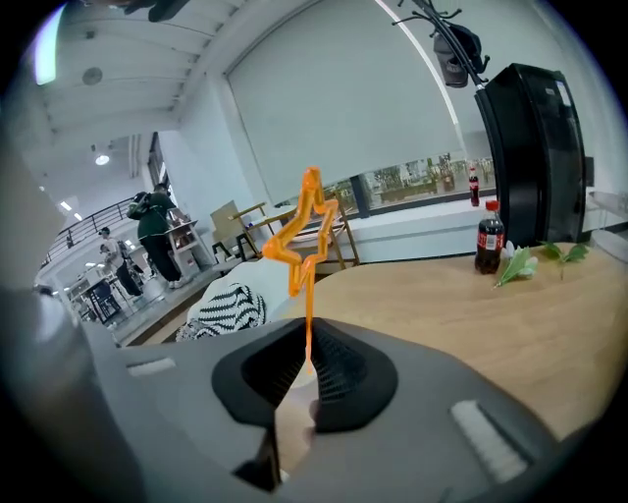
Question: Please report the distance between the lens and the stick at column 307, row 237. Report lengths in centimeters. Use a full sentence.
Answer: The distance from the camera to the stick at column 307, row 237 is 106.3 cm.

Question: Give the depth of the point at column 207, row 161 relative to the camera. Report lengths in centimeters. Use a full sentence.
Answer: The z-distance from the camera to the point at column 207, row 161 is 139.9 cm.

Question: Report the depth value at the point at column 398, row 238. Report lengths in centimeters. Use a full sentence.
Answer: The point at column 398, row 238 lies at roughly 88.8 cm from the camera.

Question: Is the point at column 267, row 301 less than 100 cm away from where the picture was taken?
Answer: Yes

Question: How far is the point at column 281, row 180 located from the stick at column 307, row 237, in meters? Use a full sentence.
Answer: The straight-line distance between the point at column 281, row 180 and the stick at column 307, row 237 is 0.669 m.

